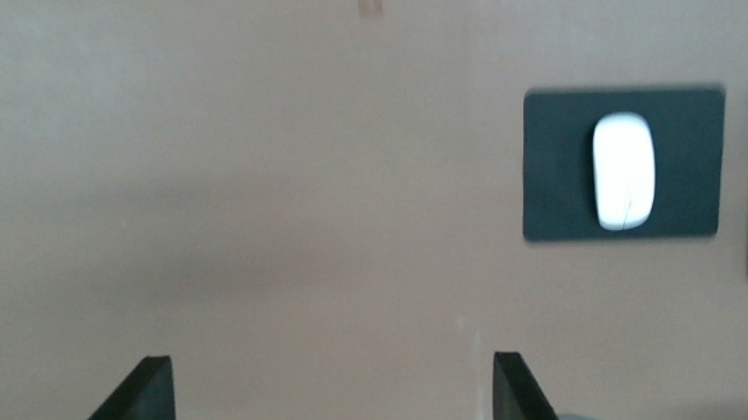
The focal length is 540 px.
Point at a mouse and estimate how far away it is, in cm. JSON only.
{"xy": [621, 138], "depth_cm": 53.4}
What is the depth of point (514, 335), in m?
0.585
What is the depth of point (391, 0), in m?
0.537
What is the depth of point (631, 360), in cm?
58.8
